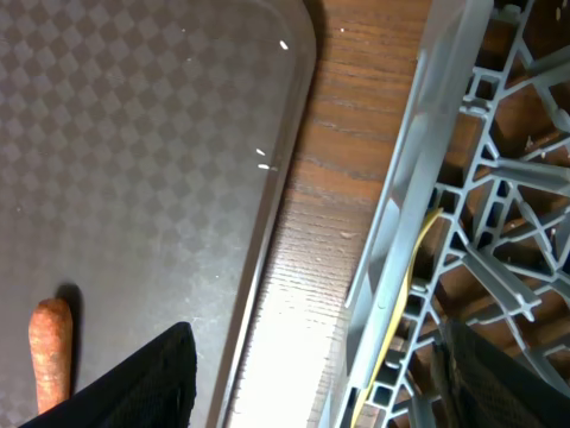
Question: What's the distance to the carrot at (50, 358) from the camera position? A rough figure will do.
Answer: 29 cm

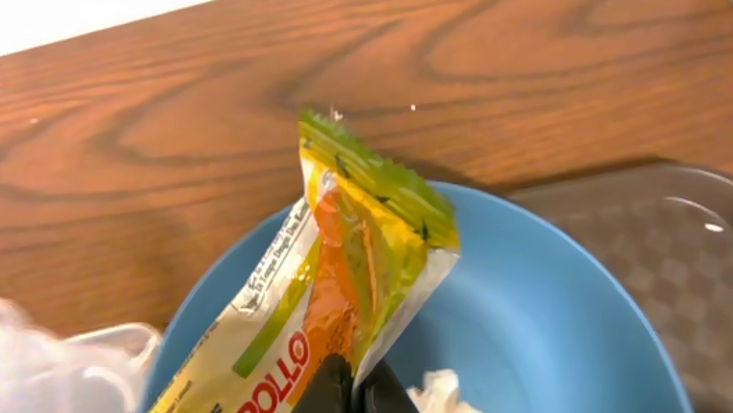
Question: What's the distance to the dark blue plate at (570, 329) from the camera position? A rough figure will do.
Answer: 20 cm

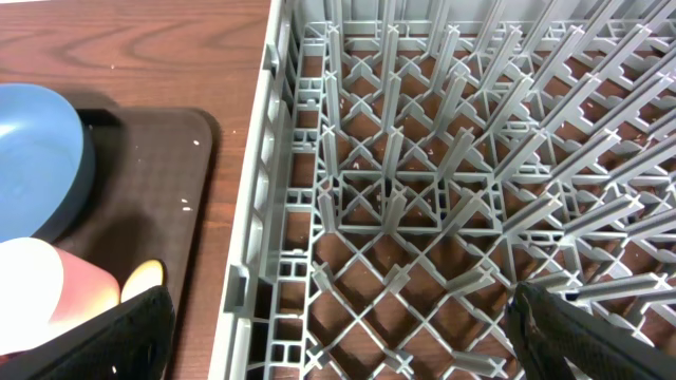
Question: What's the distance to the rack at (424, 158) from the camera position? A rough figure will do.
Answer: 33 cm

